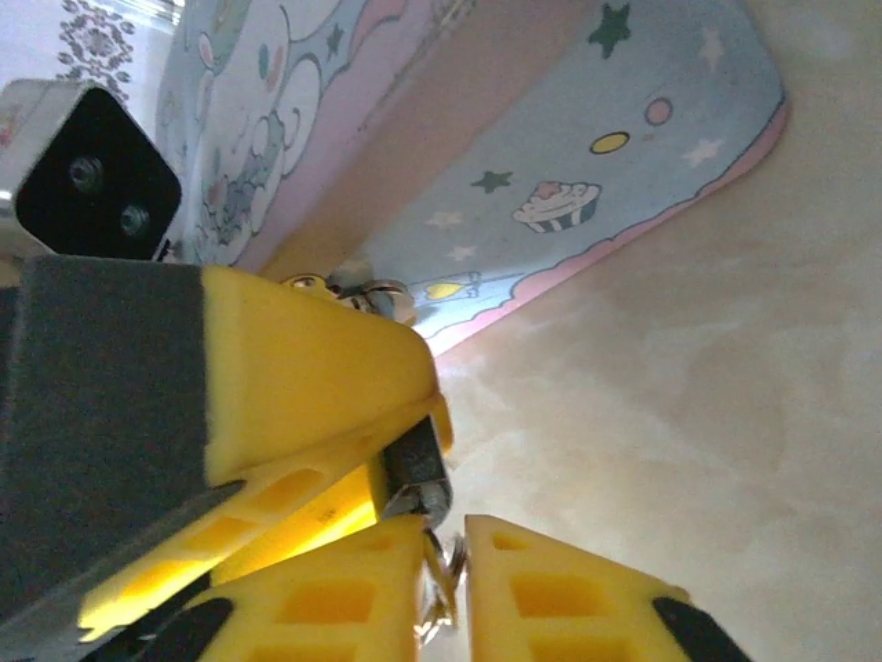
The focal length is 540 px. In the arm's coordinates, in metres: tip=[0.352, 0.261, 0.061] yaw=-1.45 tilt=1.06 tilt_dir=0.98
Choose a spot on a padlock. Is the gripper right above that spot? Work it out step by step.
Padlock: at (411, 476)
Where the gripper would land: (621, 511)
Error right in the picture ≈ -0.001 m
Error up in the picture ≈ 0.011 m
Picture right, in the arm's axes = (cos(yaw), sin(yaw)) = (cos(-1.45), sin(-1.45)) = (0.121, -0.993)
Picture up, in the arm's axes = (-sin(yaw), cos(yaw)) = (0.993, 0.121)
Move = error right × picture right + error up × picture up = -0.001 × (0.121, -0.993) + 0.011 × (0.993, 0.121) = (0.011, 0.002) m
New position = tip + move = (0.352, 0.261) + (0.011, 0.002) = (0.363, 0.263) m
Distance to move = √(0.011² + 0.002²) = 0.011 m
Lined up (within 0.02 m)? 0.011 < 0.02, so yes
